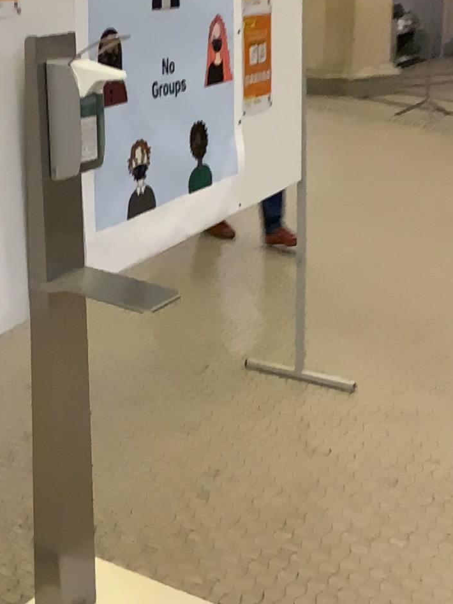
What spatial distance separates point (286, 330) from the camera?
162 inches

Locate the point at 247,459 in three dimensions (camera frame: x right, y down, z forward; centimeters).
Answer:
(6, 47, 314)

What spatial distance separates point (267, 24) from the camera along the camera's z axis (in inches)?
121

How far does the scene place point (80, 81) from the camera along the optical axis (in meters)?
2.01

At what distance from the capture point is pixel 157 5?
248 centimetres

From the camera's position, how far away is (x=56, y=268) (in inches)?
84.2

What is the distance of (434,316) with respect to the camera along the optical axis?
429cm

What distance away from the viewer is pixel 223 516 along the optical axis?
2.84 m

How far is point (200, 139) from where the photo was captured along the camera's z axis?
2.79 meters

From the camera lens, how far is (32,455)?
7.59ft

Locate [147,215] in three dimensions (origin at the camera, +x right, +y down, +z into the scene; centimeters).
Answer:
(-20, -22, 260)

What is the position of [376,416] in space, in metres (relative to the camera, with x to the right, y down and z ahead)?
(0.49, 0.37, 3.42)
